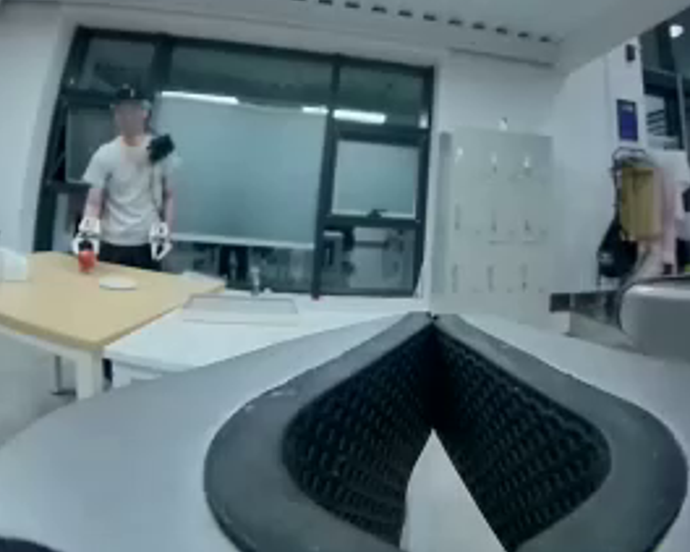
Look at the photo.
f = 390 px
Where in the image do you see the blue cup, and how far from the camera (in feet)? I don't see the blue cup anywhere in the frame.
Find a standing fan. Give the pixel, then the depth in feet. I can't spot any standing fan.
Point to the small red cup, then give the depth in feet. <87, 252>, 5.8 ft
